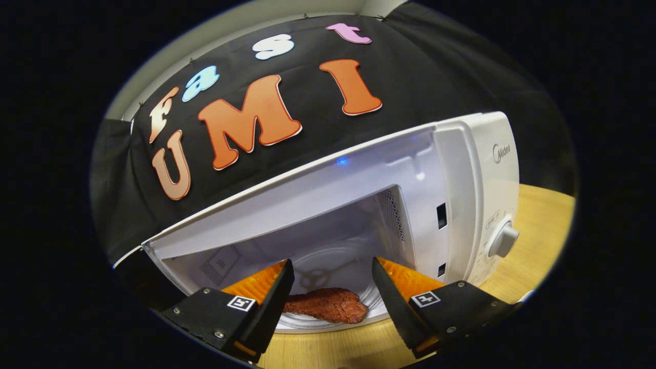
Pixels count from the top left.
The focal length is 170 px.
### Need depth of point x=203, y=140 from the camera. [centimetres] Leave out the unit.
44.9

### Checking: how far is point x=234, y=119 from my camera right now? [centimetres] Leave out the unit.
44.7

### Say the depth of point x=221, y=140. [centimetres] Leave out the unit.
45.4

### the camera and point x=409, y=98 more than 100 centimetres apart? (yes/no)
No

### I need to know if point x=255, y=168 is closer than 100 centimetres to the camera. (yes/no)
Yes

